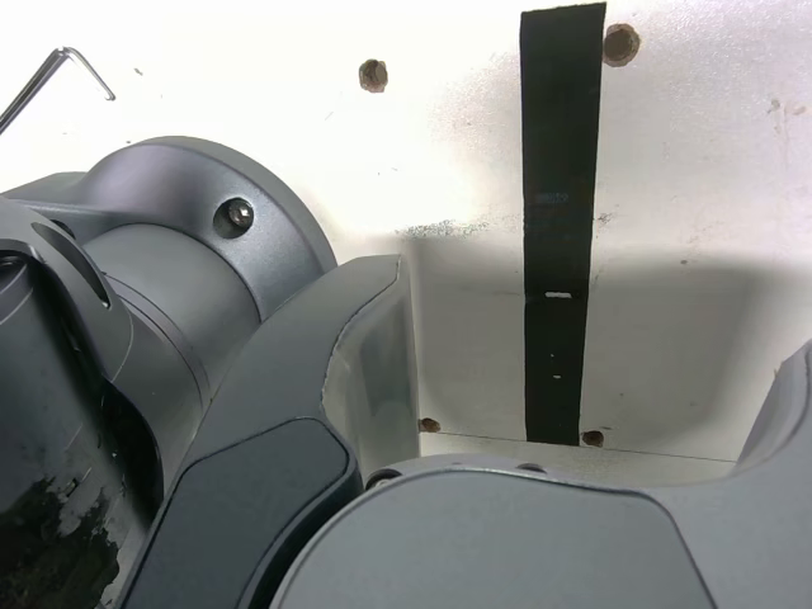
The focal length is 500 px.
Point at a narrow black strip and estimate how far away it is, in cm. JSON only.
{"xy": [557, 229], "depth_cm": 15.0}
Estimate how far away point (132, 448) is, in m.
0.119
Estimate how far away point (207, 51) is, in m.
0.147
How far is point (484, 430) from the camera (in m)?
0.201
